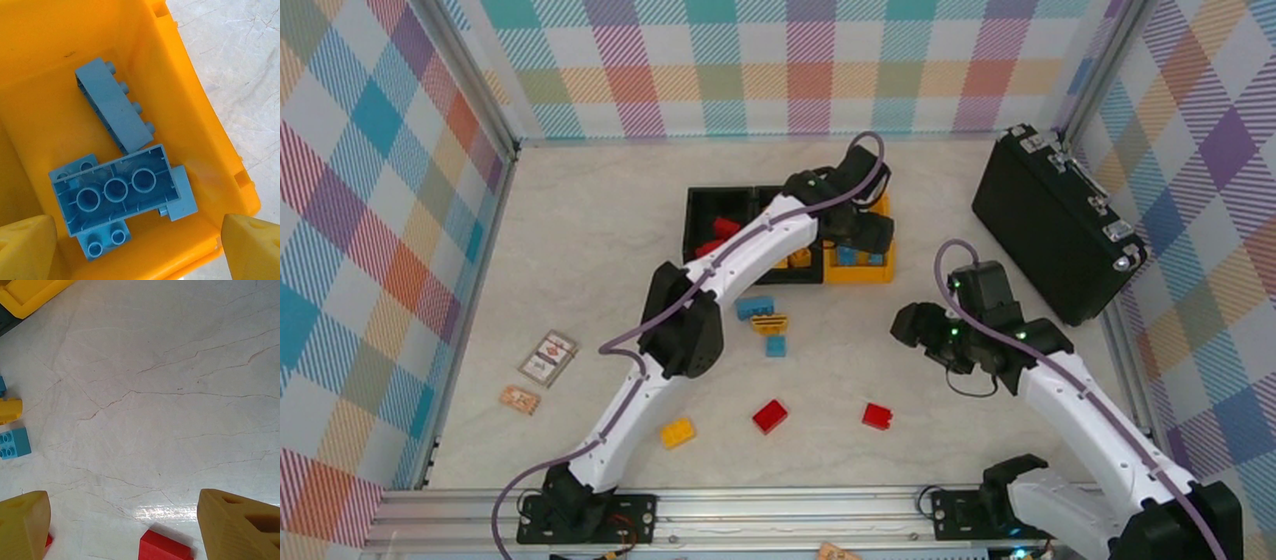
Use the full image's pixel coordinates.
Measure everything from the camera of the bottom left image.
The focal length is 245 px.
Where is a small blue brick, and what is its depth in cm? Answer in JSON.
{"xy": [13, 442], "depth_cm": 27.3}
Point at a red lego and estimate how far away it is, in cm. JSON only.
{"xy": [164, 548], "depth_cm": 19.4}
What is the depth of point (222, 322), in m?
0.164
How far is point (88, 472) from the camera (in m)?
0.243
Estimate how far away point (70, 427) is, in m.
0.250
